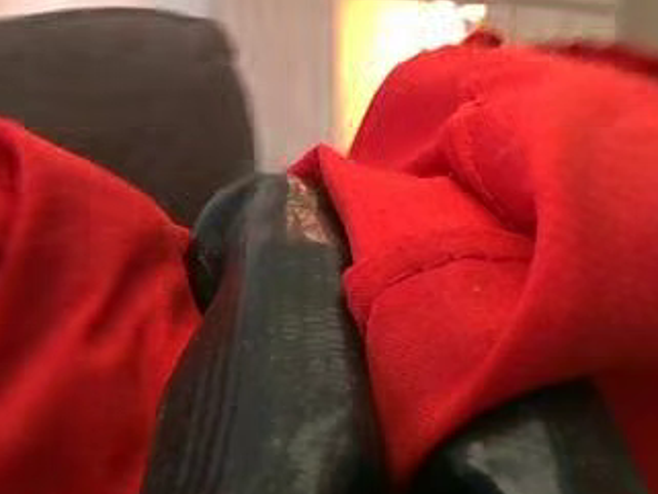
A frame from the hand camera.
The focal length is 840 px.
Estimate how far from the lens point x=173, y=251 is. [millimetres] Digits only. 101
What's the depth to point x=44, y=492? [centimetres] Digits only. 8.3
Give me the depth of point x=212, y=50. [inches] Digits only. 32.2
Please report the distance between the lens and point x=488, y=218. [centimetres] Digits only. 7.3
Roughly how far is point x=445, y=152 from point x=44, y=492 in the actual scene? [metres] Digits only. 0.052
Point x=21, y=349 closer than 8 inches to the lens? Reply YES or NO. YES
